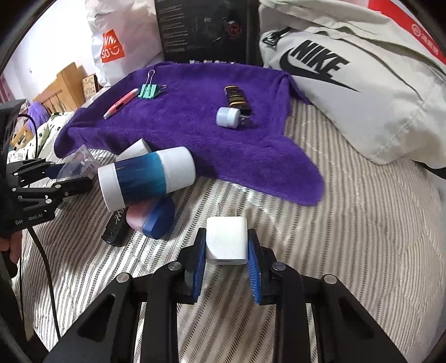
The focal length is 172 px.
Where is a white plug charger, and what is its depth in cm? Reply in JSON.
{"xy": [226, 243], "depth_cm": 10.0}
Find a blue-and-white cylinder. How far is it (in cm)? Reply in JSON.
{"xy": [147, 176], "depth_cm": 11.4}
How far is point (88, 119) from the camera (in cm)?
21.5
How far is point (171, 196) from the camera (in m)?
0.151
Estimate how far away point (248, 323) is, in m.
0.094
